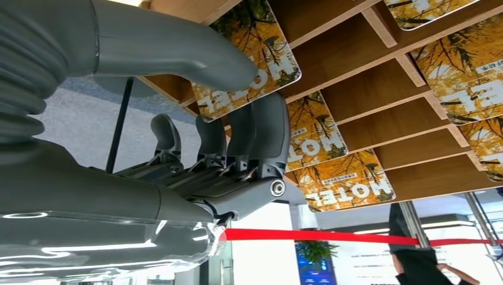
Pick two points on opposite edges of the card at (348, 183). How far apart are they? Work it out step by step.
Real size ≈ 5.8 cm
Edges: (304, 196), (384, 173)
Size in pixels = √((384 - 304)² + (196 - 173)²) = 83 px
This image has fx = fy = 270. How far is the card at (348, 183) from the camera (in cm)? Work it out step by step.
Depth = focal length · real size / size in pixels = 270 · 5.8 / 83 = 18.9 cm
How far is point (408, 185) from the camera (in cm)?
19.4
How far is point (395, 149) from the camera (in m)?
0.18
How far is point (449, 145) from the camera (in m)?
0.16
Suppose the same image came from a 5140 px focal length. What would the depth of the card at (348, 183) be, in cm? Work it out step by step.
Depth = focal length · real size / size in pixels = 5140 · 5.8 / 83 = 359.2 cm
